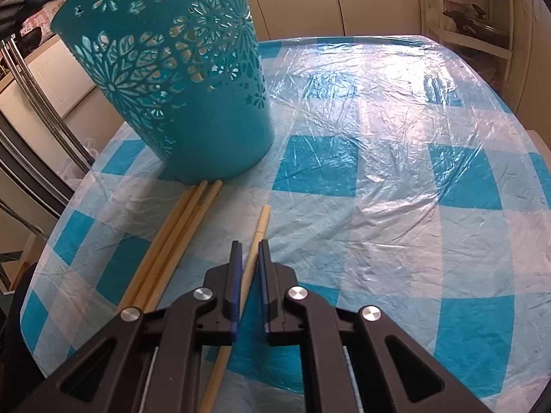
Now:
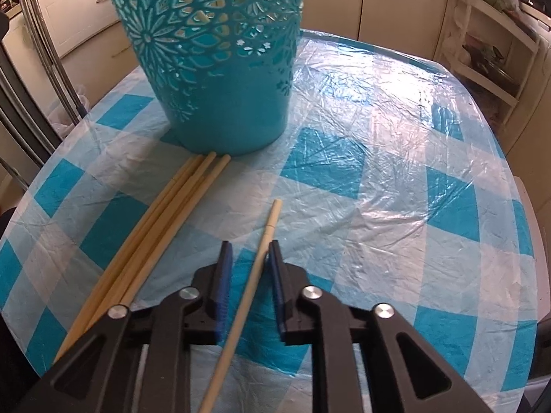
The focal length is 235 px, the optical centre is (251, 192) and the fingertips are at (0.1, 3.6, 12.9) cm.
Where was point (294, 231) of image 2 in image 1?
[292, 243]
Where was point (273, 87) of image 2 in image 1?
[242, 103]
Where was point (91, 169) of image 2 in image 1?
[100, 216]
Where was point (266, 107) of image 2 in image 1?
[243, 124]
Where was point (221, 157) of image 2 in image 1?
[213, 184]
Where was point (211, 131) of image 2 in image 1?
[197, 160]
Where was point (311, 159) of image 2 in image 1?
[302, 166]
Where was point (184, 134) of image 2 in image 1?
[176, 169]
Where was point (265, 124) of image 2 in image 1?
[249, 142]
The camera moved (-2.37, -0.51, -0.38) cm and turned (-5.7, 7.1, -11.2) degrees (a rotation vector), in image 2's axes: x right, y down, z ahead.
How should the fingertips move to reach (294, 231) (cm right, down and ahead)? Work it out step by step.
Match in image 1: (292, 243)
Lens distortion: small
Corrected for the turn = (292, 243) rotated by (5.7, -7.1, 11.2) degrees = (254, 223)
Disparity in x = 254 - 294 = -40 px
Pixels from centre = 254 - 251 = 3 px
Depth = (focal length * move right - pixels from centre * move ahead) / disparity = (235 * (-2.37) - 3 * (-0.38)) / (-40) = (-556.95 - (-1.14)) / (-40) = -555.81 / (-40) = 13.9 cm
Right of the camera = (x - centre x) * depth / focal length = (294 - 251) * 13.9 / 235 = 2.5 cm
Down from the camera = (y - centre y) * depth / focal length = (231 - 192) * 13.9 / 235 = 2.3 cm
From the fingertips = (right, down, depth) - fingertips = (2.5, 2.3, 13.9) - (0.1, 3.6, 12.9) = (2.4, -1.3, 1.0) cm
Between the fingers? maybe
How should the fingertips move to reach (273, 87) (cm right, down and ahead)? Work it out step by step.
Match in image 1: (242, 103)
Lens distortion: small
Corrected for the turn = (242, 103) rotated by (5.7, -7.1, 11.2) degrees = (233, 71)
Disparity in x = 233 - 273 = -40 px
Pixels from centre = 233 - 251 = -18 px
Depth = (focal length * move right - pixels from centre * move ahead) / disparity = (235 * (-2.37) - (-18) * (-0.38)) / (-40) = (-556.95 - 6.84) / (-40) = -563.79 / (-40) = 14.1 cm
Right of the camera ~ 1.4 cm
Down from the camera ~ -6.8 cm
From the fingertips = (right, down, depth) - fingertips = (1.4, -6.8, 14.1) - (0.1, 3.6, 12.9) = (1.3, -10.4, 1.2) cm
Between the fingers? no
